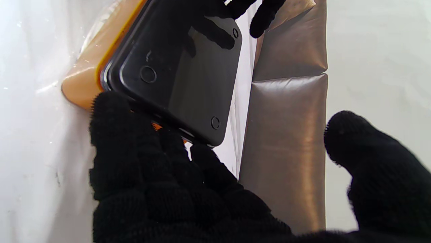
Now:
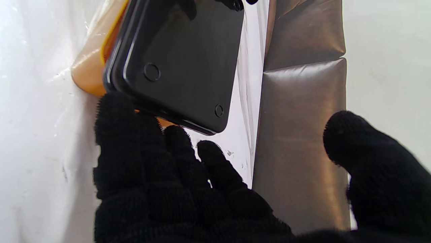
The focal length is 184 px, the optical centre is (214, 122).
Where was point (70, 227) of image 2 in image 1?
[60, 230]
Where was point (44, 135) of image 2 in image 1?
[40, 142]
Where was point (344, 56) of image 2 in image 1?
[326, 72]
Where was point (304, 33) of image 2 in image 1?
[291, 47]
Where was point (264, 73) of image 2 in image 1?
[253, 83]
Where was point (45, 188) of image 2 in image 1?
[38, 192]
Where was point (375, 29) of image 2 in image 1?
[354, 49]
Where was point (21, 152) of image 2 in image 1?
[17, 158]
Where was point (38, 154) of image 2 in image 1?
[33, 161]
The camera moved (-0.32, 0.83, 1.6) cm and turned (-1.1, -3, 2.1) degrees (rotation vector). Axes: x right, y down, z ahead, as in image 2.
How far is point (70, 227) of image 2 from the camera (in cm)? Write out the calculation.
Match in image 1: (60, 230)
Lens distortion: small
Corrected for the turn = (60, 230) rotated by (1.1, 3, -2.1) degrees = (81, 226)
Parallax in x = 81 - 70 = 11 px
Pixels from centre = 81 - 214 = -133 px
Depth = (focal length * move right - pixels from centre * move ahead) / parallax = (184 * (-0.32) - (-133) * 1.6) / 11 = (-58.88 - (-212.8)) / 11 = 153.92 / 11 = 14.0 cm
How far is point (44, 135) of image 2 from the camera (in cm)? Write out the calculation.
Match in image 1: (40, 142)
Lens distortion: small
Corrected for the turn = (40, 142) rotated by (1.1, 3, -2.1) degrees = (58, 143)
Parallax in x = 58 - 44 = 14 px
Pixels from centre = 58 - 214 = -156 px
Depth = (focal length * move right - pixels from centre * move ahead) / parallax = (184 * (-0.32) - (-156) * 1.6) / 14 = (-58.88 - (-249.6)) / 14 = 190.72 / 14 = 13.6 cm
